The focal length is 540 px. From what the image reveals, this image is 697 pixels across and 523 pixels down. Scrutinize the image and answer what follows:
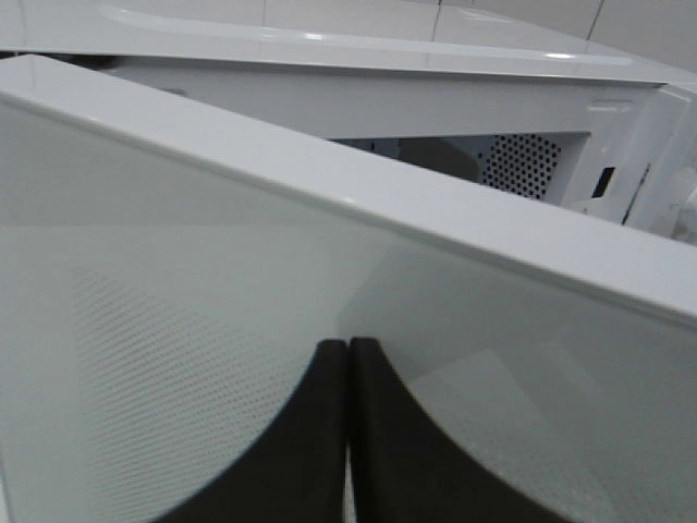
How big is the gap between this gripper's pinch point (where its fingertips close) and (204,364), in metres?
0.041

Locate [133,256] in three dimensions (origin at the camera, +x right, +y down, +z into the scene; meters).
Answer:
(-0.053, 0.005, 0.134)

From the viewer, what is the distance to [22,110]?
129 mm

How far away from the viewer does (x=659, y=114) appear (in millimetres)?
341

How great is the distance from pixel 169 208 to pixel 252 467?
0.071 meters

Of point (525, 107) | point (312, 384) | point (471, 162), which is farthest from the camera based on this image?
point (471, 162)

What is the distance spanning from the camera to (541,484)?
0.116 metres

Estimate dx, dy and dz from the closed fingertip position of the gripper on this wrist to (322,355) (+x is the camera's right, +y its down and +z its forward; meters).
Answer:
(-0.005, -0.008, -0.014)

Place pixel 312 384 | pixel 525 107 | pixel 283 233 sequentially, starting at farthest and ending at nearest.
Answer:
pixel 525 107 → pixel 283 233 → pixel 312 384

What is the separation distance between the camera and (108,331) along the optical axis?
5.83 inches

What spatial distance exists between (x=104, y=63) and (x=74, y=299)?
71 mm

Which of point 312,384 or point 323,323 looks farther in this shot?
point 323,323

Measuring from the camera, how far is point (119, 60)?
0.537 ft

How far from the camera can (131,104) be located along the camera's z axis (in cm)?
13.4

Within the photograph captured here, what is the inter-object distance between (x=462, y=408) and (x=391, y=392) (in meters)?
0.031

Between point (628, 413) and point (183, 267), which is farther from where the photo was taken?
point (183, 267)

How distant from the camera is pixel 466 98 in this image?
0.830 feet

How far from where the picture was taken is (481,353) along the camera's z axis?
0.359 feet

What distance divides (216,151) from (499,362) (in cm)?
7.5

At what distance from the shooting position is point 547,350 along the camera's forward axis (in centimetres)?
10.4

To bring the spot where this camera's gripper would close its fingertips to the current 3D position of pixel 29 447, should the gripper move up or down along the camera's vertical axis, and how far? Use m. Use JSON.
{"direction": "down", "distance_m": 0.041}

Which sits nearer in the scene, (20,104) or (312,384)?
(312,384)

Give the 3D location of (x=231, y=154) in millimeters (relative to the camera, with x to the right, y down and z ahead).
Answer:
(-25, -18, 119)

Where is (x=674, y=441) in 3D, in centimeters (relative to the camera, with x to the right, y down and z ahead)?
(6.2, 3.8, 10.2)

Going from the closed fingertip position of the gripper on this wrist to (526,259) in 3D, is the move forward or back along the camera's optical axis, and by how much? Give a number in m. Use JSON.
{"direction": "back", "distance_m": 0.021}

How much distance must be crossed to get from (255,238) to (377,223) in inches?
1.14

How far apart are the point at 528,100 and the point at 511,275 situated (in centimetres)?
20.5
